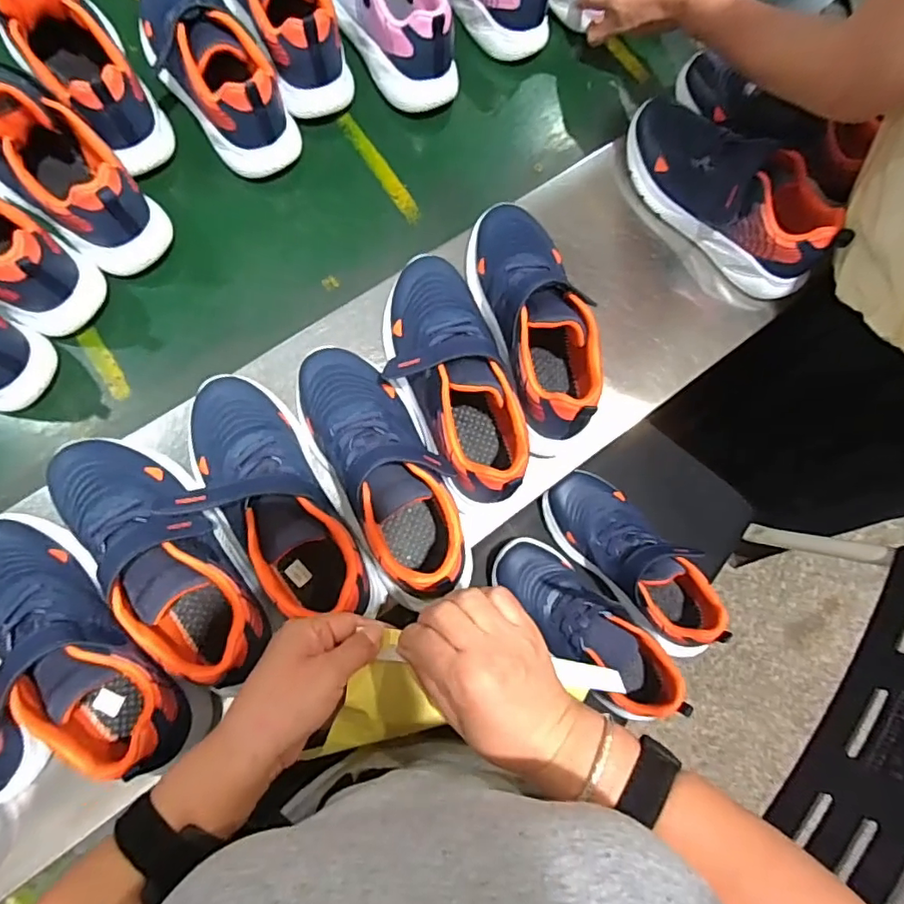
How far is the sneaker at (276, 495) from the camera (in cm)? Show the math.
Edges: (208, 379), (338, 612)
True size across the line of sight ≈ 21.6 cm
Size in the image = √((338 - 208)² + (612 - 379)²) = 267 px
Focal length ≈ 560 px
Distance = focal length × true size / size in the image = 560 × 21.6 / 267 = 45.3 cm
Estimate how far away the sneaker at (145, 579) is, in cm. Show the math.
Edges: (93, 439), (231, 689)
True size across the line of sight ≈ 22.6 cm
Size in the image = √((231 - 93)² + (689 - 439)²) = 286 px
Distance = focal length × true size / size in the image = 560 × 22.6 / 286 = 44.3 cm
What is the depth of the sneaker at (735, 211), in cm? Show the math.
Edges: (640, 106), (816, 265)
True size across the line of sight ≈ 24.6 cm
Size in the image = √((816 - 640)² + (265 - 106)²) = 237 px
Distance = focal length × true size / size in the image = 560 × 24.6 / 237 = 58.1 cm
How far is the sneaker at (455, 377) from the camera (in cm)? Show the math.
Edges: (397, 276), (511, 496)
True size across the line of sight ≈ 22.0 cm
Size in the image = √((511 - 397)² + (496 - 276)²) = 248 px
Distance = focal length × true size / size in the image = 560 × 22.0 / 248 = 49.7 cm
